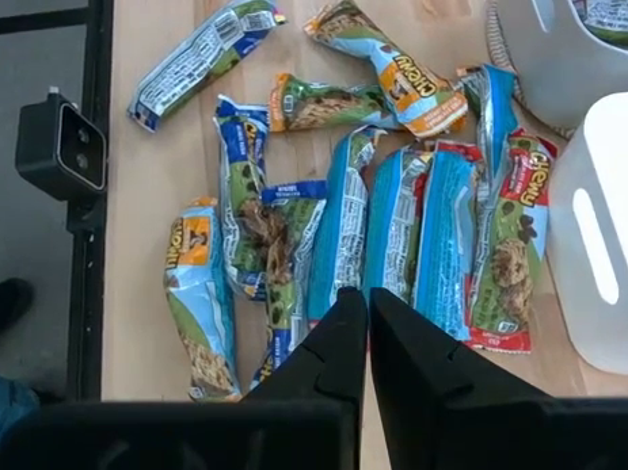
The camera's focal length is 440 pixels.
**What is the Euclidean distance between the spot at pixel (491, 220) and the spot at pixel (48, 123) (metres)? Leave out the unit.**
0.258

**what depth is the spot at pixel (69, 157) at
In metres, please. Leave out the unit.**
0.260

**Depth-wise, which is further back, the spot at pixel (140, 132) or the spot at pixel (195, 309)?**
spot at pixel (140, 132)

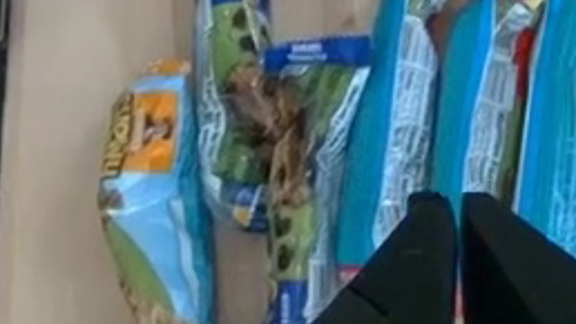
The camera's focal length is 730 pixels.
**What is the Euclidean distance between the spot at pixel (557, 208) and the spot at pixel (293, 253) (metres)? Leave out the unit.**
0.090

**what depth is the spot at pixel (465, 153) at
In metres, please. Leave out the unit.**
0.248

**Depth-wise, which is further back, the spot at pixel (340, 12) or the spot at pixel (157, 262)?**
spot at pixel (340, 12)

